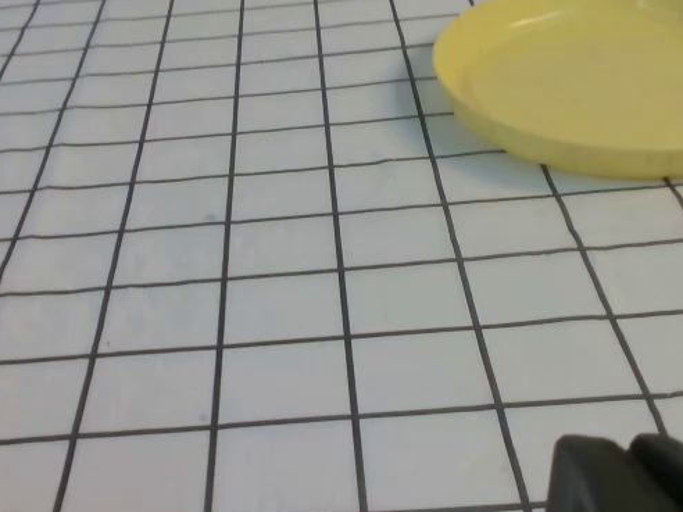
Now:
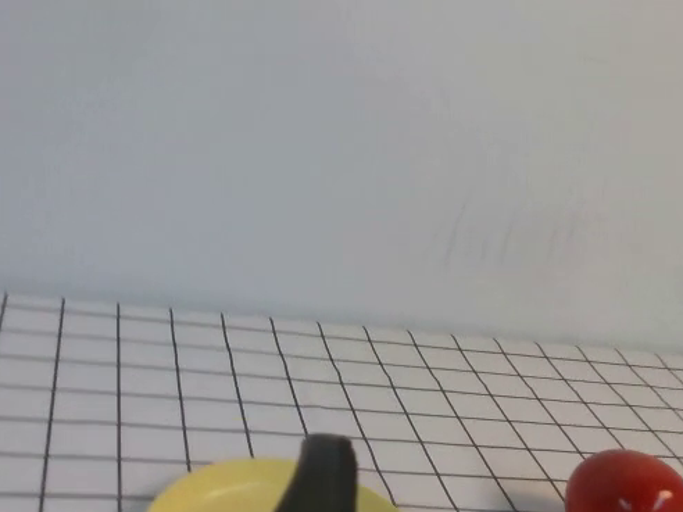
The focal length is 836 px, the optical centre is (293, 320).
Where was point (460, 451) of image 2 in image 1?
out of view
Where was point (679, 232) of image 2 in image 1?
out of view
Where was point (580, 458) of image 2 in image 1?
out of view
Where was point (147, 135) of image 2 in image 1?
out of view
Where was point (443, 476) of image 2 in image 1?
out of view
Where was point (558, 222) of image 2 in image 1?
out of view
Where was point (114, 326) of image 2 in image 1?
out of view
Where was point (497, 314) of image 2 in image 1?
out of view
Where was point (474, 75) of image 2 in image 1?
out of view
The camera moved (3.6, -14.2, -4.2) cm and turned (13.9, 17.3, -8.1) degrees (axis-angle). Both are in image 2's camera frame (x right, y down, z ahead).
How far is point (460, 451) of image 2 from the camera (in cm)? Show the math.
Same point in image 1: out of view, so can't triangulate
Estimated depth: about 63.9 cm
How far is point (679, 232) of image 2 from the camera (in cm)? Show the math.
Same point in image 1: out of view, so can't triangulate
Estimated depth: about 84.2 cm
